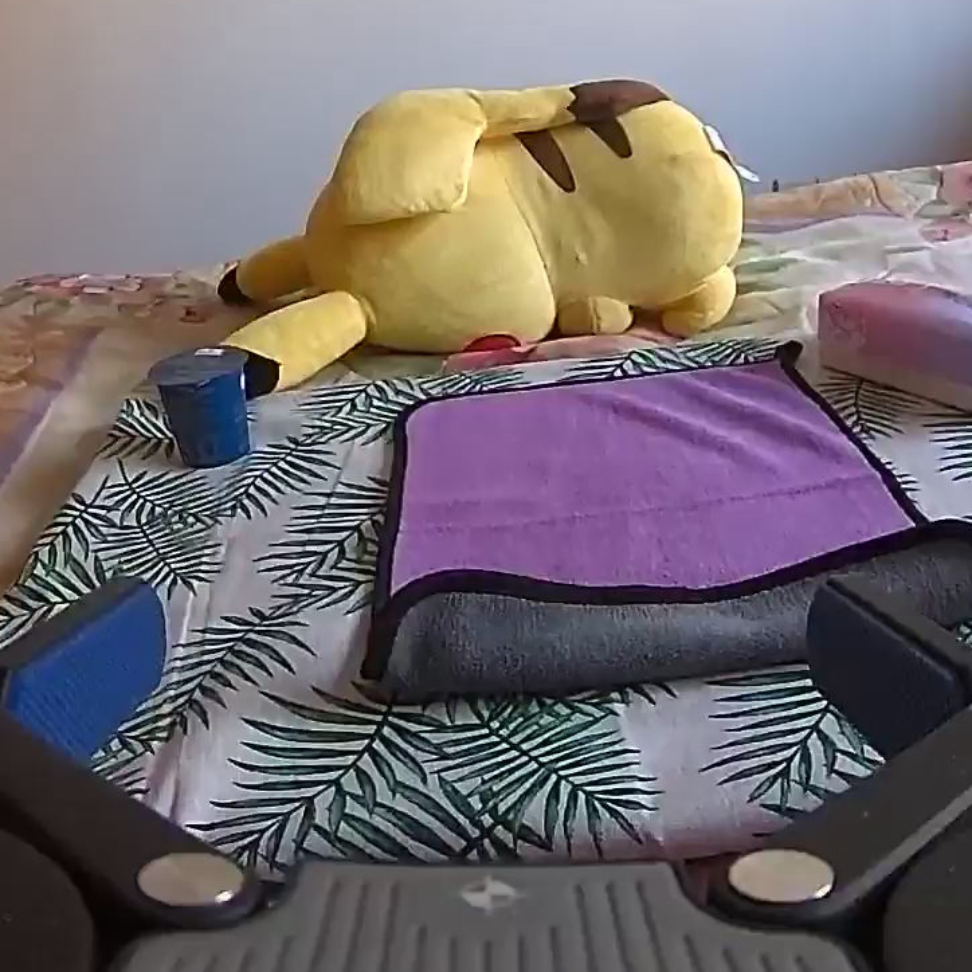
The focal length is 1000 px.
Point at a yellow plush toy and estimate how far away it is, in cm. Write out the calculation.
Position in the image: (522, 228)
Edge pixels: (304, 226), (744, 207)
Apparent span = √((744 - 304)² + (226 - 207)²) = 440 px
Physical span ≈ 38.0 cm
Depth = focal length × physical span / apparent span = 1000 × 38.0 / 440 = 86.4 cm
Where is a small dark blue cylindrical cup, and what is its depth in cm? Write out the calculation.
Position in the image: (203, 411)
Edge pixels: (196, 350), (219, 467)
Apparent span = √((219 - 196)² + (467 - 350)²) = 119 px
Physical span ≈ 8.0 cm
Depth = focal length × physical span / apparent span = 1000 × 8.0 / 119 = 67.2 cm
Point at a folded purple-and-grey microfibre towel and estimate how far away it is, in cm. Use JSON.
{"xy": [639, 483], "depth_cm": 56.7}
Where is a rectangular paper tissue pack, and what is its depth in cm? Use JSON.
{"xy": [941, 345], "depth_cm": 61.3}
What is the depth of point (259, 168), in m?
1.84
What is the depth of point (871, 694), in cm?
10.9
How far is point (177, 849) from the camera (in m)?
0.06
